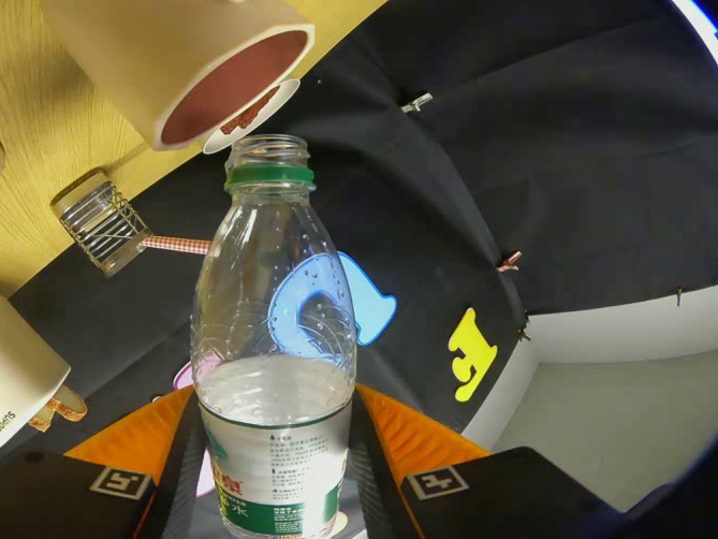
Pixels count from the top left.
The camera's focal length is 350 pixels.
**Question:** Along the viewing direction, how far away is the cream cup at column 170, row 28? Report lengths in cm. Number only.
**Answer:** 7.7

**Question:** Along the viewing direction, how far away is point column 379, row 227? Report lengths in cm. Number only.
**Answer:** 94.4

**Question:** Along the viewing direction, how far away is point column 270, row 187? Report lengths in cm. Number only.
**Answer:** 10.6

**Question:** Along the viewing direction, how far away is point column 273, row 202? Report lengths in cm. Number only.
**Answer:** 10.7

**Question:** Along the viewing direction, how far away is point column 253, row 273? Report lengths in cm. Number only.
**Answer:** 10.1

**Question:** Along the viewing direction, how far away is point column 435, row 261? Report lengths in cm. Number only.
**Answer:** 108.7

